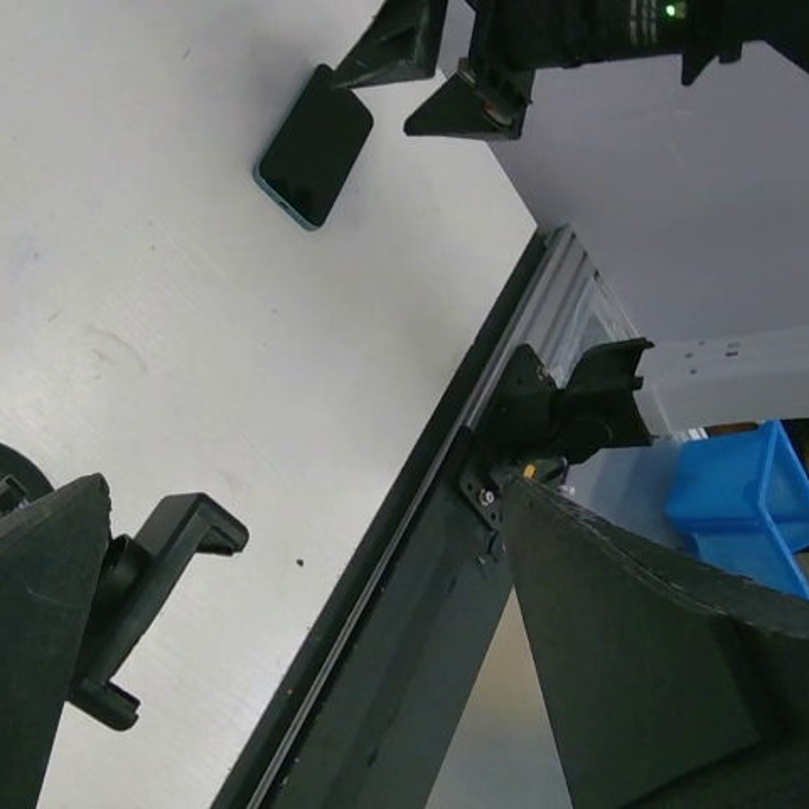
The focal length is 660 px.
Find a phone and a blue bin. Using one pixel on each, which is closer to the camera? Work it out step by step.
Phone: pixel (304, 167), depth: about 52.9 cm
Blue bin: pixel (747, 506), depth: about 74.9 cm
Depths: 52.9 < 74.9
Answer: phone
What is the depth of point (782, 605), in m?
0.077
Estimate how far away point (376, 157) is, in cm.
59.5
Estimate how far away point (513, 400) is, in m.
0.619
